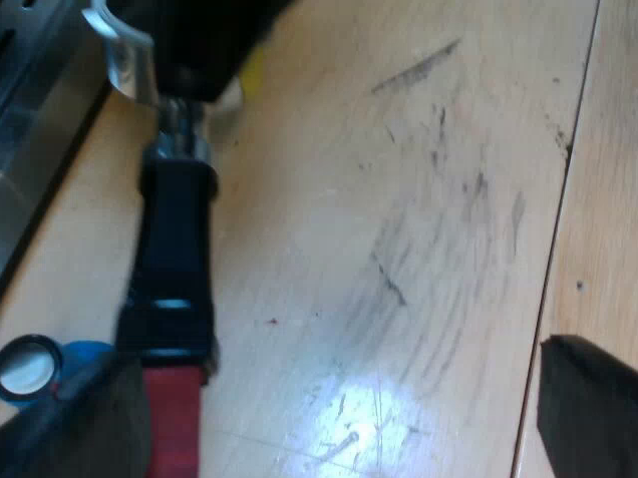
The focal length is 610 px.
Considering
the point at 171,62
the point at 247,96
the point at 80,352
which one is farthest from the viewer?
the point at 247,96

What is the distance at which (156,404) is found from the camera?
0.480 feet

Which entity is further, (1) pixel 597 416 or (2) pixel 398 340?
(2) pixel 398 340

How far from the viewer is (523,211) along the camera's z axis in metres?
0.32

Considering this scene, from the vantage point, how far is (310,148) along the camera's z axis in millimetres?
334

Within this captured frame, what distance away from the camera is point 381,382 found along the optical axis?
28.3 centimetres

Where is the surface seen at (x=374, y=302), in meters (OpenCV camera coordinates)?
(0.028, 0.031, 0.299)

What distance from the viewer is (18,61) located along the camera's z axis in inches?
10.94

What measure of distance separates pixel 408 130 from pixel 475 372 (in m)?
0.14

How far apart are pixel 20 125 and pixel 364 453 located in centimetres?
20.8

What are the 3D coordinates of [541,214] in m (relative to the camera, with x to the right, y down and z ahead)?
(0.118, -0.013, 0.323)

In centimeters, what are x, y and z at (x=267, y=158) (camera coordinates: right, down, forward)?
(-2.8, -4.3, 33.0)

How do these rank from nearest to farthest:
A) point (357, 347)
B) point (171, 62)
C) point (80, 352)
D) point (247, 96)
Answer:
point (171, 62) → point (80, 352) → point (357, 347) → point (247, 96)

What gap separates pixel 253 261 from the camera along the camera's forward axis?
0.30 metres

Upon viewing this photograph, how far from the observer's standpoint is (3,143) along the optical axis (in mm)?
263

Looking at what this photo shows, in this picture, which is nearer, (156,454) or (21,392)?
(156,454)

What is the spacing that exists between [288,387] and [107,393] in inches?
7.29

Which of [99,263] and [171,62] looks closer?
[171,62]

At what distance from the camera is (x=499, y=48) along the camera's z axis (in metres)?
0.37

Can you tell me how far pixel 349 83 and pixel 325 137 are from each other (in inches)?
1.57

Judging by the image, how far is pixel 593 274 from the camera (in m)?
0.31

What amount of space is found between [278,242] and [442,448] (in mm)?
126

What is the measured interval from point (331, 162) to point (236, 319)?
10.0 centimetres
